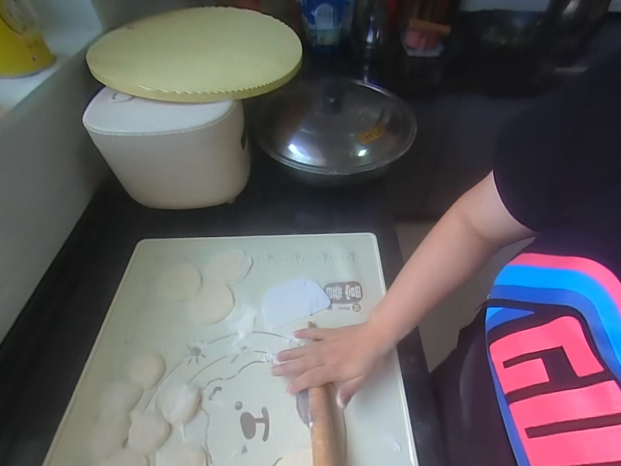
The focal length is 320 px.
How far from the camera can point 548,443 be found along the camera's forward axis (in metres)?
0.186

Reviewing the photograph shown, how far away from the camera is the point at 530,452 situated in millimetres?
198

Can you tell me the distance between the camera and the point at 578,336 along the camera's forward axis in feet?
0.588

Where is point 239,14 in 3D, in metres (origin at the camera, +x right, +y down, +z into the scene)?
(-0.187, -0.575, 0.828)

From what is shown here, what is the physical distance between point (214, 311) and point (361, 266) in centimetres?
25.1

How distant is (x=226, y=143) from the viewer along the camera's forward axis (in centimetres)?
55.4

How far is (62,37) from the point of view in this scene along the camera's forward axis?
68.2 centimetres

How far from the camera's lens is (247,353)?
0.477m

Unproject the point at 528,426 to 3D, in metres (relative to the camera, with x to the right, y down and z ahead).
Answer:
(0.138, 0.122, 0.200)

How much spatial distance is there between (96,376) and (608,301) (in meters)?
0.569

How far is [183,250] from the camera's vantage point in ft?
1.922

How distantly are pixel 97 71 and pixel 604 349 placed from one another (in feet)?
2.471

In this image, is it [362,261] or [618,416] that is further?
[362,261]

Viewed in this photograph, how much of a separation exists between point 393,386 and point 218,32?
1.016 m

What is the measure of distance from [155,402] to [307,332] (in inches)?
8.52

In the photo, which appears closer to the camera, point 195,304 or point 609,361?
point 609,361

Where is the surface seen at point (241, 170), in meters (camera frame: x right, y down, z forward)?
(-0.133, -0.123, 0.622)

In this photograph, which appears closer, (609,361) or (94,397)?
(609,361)

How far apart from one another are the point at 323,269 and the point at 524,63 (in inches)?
43.22

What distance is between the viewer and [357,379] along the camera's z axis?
16.25 inches

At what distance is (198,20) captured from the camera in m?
0.935

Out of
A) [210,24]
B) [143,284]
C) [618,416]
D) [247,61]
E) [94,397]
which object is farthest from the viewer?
[247,61]

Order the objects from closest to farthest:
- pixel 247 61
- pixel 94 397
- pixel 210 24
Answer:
1. pixel 94 397
2. pixel 210 24
3. pixel 247 61
